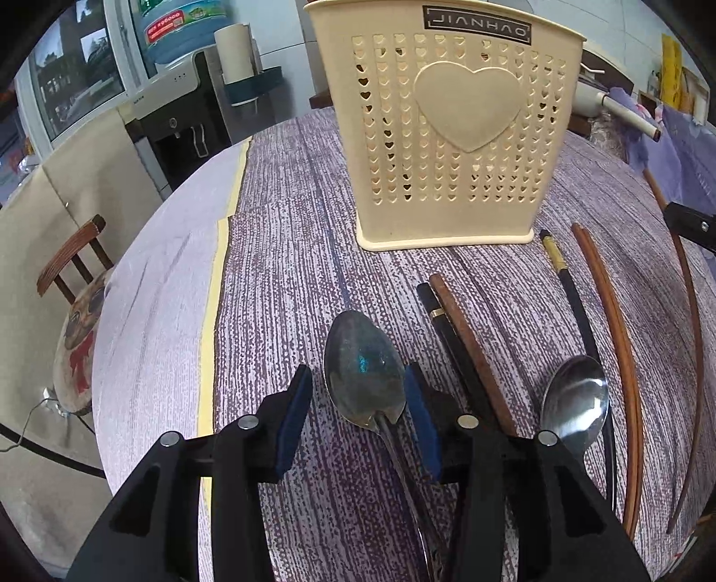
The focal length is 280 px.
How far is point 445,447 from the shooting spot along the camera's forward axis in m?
0.066

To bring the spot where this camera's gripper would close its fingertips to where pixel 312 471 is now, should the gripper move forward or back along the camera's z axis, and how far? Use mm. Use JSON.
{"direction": "back", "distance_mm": 27}

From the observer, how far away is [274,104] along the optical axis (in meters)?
0.686

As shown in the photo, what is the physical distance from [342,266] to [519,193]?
123mm

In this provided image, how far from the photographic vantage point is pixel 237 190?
266 mm

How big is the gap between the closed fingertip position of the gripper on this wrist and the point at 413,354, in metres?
0.028

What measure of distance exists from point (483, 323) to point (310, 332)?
3.69 inches

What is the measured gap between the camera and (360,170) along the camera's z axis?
0.438 feet

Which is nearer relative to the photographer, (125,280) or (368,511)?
(368,511)

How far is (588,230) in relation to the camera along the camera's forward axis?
170 mm

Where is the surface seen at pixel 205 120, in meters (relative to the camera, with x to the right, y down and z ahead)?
(-0.389, -0.456, 0.501)

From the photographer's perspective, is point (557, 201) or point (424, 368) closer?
point (424, 368)

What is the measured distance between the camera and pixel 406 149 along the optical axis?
122 millimetres

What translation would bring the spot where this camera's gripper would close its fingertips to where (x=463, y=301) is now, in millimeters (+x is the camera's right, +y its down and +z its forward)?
(59, -34, 15)

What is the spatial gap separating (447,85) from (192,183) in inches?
14.24

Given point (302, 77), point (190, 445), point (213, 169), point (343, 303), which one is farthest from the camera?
point (302, 77)

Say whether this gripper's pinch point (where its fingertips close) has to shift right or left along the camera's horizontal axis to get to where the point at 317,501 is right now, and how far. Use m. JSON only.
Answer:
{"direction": "left", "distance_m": 0.017}

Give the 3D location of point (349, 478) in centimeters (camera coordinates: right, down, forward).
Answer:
(-0.4, 7.6, 10.0)

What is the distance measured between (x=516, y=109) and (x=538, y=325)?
0.379 feet

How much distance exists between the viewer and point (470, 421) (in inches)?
2.88

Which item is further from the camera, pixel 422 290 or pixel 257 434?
pixel 422 290

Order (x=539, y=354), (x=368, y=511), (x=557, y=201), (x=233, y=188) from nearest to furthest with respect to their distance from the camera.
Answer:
(x=368, y=511), (x=539, y=354), (x=557, y=201), (x=233, y=188)

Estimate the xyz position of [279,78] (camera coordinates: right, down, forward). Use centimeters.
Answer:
(-22.2, -62.5, 55.9)

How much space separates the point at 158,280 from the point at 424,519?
0.254 m

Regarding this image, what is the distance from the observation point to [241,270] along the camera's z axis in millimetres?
184

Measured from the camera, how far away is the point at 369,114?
0.106m

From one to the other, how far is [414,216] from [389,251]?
0.098 feet
